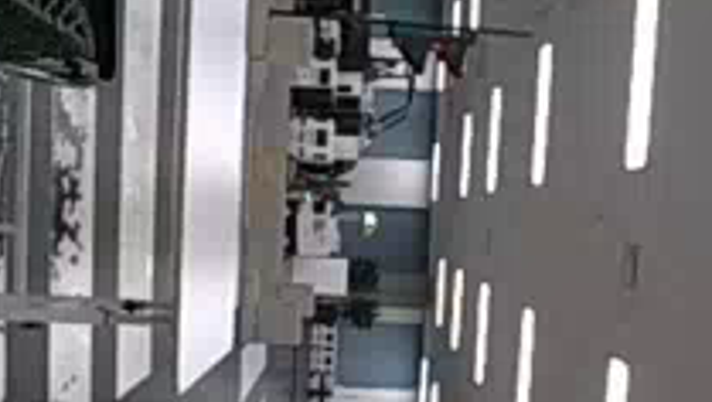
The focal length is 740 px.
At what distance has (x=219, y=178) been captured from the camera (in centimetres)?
166.3

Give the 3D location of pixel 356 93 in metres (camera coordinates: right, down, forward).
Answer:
(0.008, -1.341, 9.591)

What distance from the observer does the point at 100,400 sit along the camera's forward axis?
3093mm

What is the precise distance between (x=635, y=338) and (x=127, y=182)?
2.916 metres

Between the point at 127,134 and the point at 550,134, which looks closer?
the point at 127,134

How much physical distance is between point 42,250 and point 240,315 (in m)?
4.304

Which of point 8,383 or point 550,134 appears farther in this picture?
point 550,134

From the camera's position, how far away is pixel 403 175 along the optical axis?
10.501m

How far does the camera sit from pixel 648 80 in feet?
14.141

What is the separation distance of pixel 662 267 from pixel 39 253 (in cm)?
306.8

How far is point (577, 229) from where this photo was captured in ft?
18.021

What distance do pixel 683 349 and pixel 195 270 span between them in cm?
291.4

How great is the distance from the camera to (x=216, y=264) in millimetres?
1668

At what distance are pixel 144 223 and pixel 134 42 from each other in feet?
2.795

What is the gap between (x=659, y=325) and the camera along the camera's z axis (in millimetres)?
3869

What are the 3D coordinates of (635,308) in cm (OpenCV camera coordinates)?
(163.9, 63.1, 425.1)

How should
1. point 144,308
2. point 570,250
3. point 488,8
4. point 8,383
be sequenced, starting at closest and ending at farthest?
1. point 144,308
2. point 8,383
3. point 570,250
4. point 488,8

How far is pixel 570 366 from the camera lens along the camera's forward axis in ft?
17.653

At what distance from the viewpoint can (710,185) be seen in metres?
3.481

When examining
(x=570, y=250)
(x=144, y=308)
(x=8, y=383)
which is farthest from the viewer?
(x=570, y=250)

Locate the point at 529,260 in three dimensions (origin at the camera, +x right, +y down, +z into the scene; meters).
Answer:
(1.634, 0.568, 6.891)

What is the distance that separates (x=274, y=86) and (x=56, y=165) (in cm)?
498.5

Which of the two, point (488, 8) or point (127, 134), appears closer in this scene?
point (127, 134)
